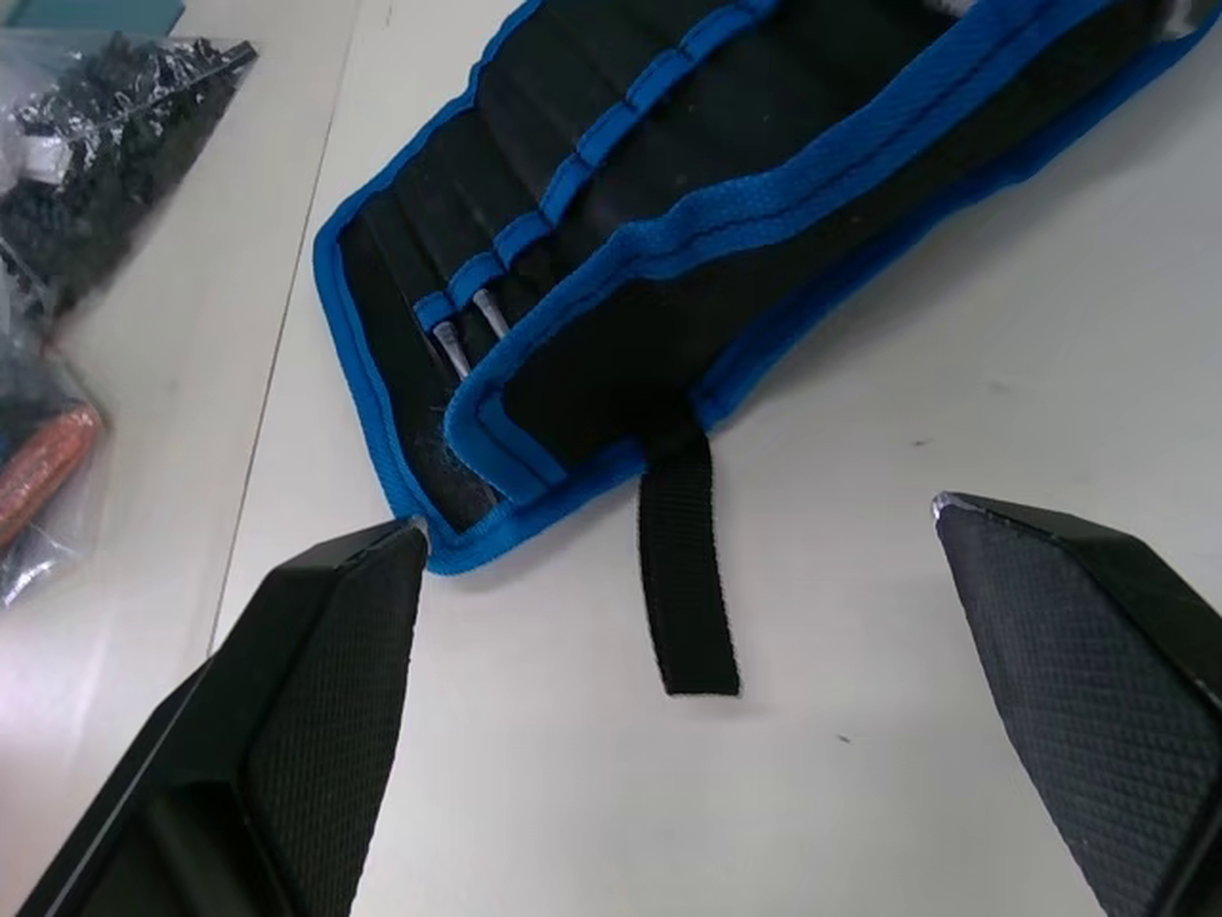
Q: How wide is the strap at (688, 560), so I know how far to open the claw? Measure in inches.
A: Around 0.6 in
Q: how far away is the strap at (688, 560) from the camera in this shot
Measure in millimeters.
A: Around 157 mm
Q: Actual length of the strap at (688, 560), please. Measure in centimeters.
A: Around 5.1 cm
